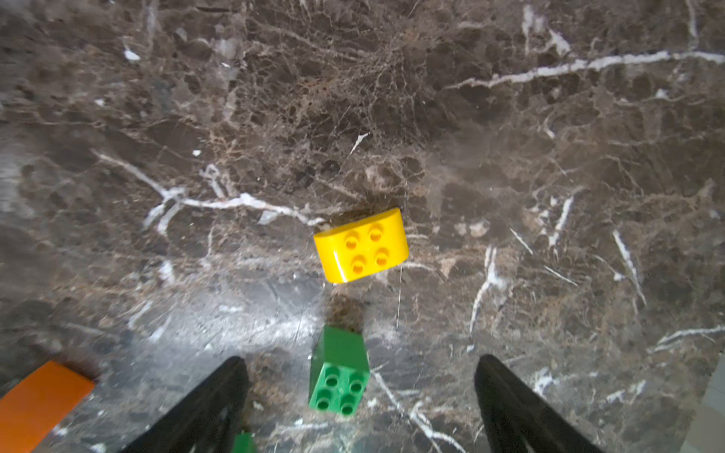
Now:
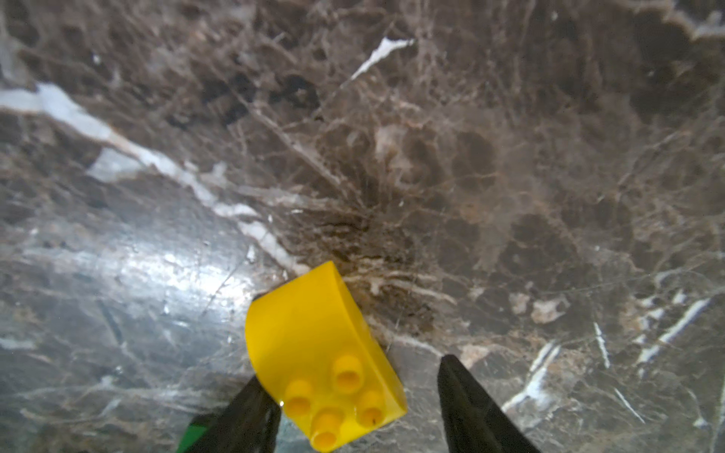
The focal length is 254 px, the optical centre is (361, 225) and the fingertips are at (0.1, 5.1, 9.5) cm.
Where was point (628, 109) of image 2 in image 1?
[473, 123]
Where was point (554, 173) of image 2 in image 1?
[451, 161]
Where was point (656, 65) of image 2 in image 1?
[478, 102]
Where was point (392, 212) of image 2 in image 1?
[382, 202]
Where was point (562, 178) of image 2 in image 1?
[456, 162]
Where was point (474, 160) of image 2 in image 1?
[411, 168]
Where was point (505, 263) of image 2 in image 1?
[445, 210]
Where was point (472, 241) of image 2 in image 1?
[424, 204]
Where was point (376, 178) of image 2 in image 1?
[371, 189]
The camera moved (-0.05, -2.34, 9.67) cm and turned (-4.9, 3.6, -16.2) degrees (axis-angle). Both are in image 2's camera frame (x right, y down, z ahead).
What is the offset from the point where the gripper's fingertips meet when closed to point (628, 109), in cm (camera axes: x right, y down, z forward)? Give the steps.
Match in image 1: (473, 123)
Lens distortion: small
Corrected for the turn = (473, 123) rotated by (4.9, -3.6, 16.2) degrees = (485, 134)
Parallax in x = 485 − 628 = -143 px
Pixels from centre = 485 − 361 = 124 px
Depth = (focal length × move right − pixels from centre × move ahead) / parallax = (254 × (-0.05) − 124 × 9.67) / (-143) = (-12.7 − 1199.08) / (-143) = -1211.78 / (-143) = 8.5 cm
Right of the camera ≈ 8.9 cm
Down from the camera ≈ -3.6 cm
Offset = (right, down, depth) − fingertips = (8.9, -3.6, 8.5) − (0.1, 5.1, 9.5) = (8.8, -8.7, -1.0) cm
Between the fingers? no
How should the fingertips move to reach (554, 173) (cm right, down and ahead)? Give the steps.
Match in image 1: (451, 161)
Lens distortion: small
Corrected for the turn = (451, 161) rotated by (4.9, -3.6, 16.2) degrees = (452, 165)
Parallax in x = 452 − 554 = -102 px
Pixels from centre = 452 − 361 = 91 px
Depth = (focal length × move right − pixels from centre × move ahead) / parallax = (254 × (-0.05) − 91 × 9.67) / (-102) = (-12.7 − 879.97) / (-102) = -892.67 / (-102) = 8.8 cm
Right of the camera = (x − centre x) × depth / focal length = (554 − 361) × 8.8 / 254 = 6.7 cm
Down from the camera = (y − centre y) × depth / focal length = (173 − 225) × 8.8 / 254 = -1.8 cm
Offset = (right, down, depth) − fingertips = (6.7, -1.8, 8.8) − (0.1, 5.1, 9.5) = (6.6, -6.9, -0.7) cm
Between the fingers? no
